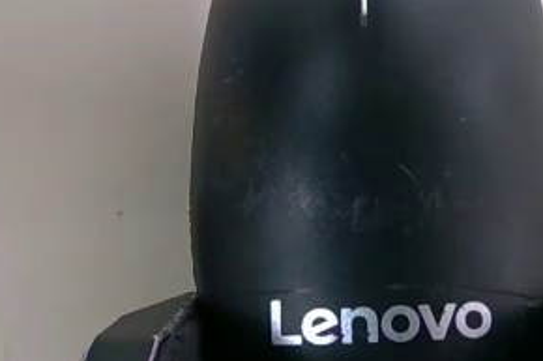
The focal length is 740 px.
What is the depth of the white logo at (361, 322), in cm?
8.7
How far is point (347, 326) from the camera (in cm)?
8.4
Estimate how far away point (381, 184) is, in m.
0.086
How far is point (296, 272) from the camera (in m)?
0.087
